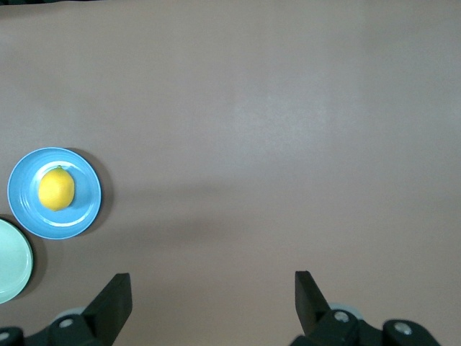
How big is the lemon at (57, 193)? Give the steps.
True size ≈ 7.7 cm
Endpoints: (47, 172), (65, 207)
Apparent size = √((65 - 47)² + (207 - 172)²) = 39 px
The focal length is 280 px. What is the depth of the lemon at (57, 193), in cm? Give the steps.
Depth = focal length · true size / apparent size = 280 · 7.7 / 39 = 55.3 cm
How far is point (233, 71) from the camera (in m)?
0.589
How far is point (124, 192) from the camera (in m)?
0.609
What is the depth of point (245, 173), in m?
0.605
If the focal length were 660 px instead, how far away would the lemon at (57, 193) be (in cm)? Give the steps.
Depth = focal length · true size / apparent size = 660 · 7.7 / 39 = 130.3 cm
